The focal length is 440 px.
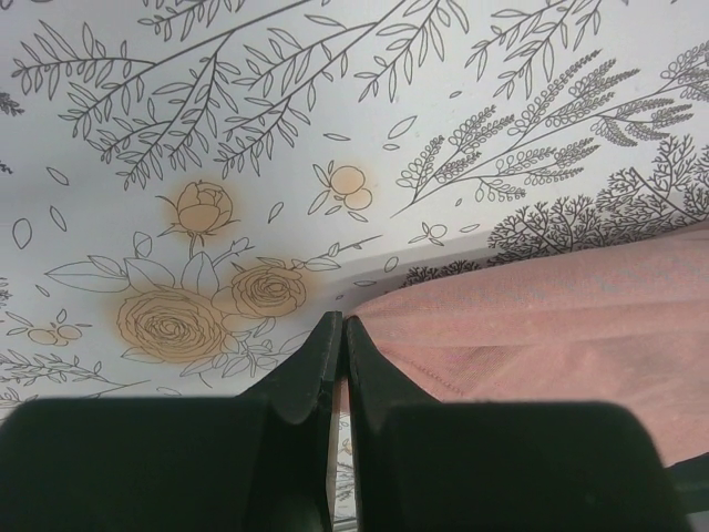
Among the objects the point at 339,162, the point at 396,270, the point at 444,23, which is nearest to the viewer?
the point at 444,23

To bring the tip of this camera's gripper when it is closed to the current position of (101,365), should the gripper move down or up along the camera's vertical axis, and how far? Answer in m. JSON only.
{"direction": "down", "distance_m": 0.021}

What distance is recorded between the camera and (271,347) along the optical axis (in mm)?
177

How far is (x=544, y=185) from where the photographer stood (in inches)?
5.37

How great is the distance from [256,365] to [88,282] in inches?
2.84

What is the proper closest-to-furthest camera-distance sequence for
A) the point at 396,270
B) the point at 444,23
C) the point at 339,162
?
the point at 444,23, the point at 339,162, the point at 396,270

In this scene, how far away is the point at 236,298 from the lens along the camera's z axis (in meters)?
0.16

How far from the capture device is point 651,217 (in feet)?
0.49

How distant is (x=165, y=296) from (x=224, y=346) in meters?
0.03

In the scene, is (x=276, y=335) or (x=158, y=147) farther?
(x=276, y=335)

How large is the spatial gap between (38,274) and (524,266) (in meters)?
0.16

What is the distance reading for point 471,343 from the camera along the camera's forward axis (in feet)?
0.53

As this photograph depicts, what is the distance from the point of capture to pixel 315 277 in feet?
0.50

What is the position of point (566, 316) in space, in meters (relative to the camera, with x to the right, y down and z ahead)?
(0.080, 0.017, 0.157)

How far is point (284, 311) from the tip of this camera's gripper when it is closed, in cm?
2.6

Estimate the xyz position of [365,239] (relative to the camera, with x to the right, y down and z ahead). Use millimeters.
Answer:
(6, -10, 145)

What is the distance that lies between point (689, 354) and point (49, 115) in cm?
25.0

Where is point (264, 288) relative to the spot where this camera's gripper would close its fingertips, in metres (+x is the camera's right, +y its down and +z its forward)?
(-0.028, -0.011, 0.006)

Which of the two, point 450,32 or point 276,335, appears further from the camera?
point 276,335

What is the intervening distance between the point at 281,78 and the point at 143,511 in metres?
0.10

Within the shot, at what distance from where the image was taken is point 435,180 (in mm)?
132

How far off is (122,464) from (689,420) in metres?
0.29

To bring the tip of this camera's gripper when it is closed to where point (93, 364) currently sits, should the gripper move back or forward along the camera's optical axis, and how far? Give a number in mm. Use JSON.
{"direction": "forward", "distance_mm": 25}

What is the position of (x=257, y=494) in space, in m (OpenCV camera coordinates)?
(-0.006, 0.016, 0.032)

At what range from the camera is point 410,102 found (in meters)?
0.12

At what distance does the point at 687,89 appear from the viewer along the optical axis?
119mm
